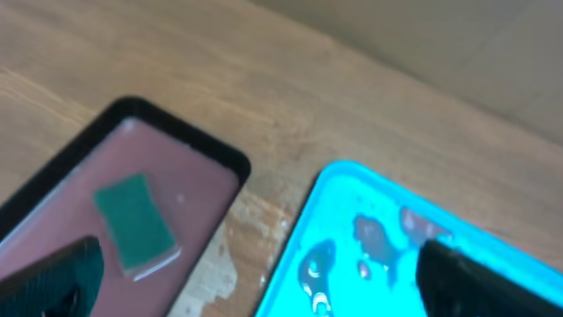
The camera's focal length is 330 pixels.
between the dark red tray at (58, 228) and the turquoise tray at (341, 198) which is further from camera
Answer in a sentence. Between the dark red tray at (58, 228) and the turquoise tray at (341, 198), the more distant from the lens is the turquoise tray.
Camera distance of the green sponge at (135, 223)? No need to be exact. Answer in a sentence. The range from the camera to the green sponge at (135, 223) is 32 centimeters.
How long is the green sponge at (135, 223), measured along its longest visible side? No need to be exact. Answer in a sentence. Along its longest axis, the green sponge at (135, 223) measures 9 centimeters.
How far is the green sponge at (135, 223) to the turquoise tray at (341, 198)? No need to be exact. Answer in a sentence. The 3D distance between the green sponge at (135, 223) and the turquoise tray at (341, 198) comes to 25 centimeters.
